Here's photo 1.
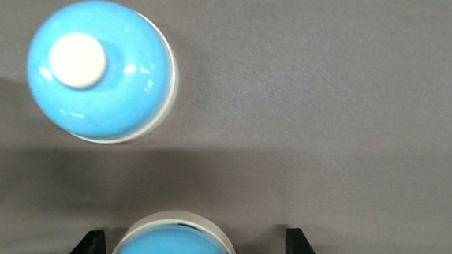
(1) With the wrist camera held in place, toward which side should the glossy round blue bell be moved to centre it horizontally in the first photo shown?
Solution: right
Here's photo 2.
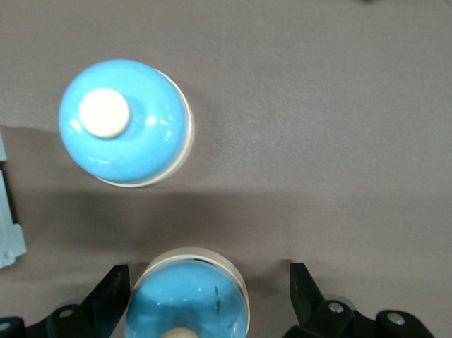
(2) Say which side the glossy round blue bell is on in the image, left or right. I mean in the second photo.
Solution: left
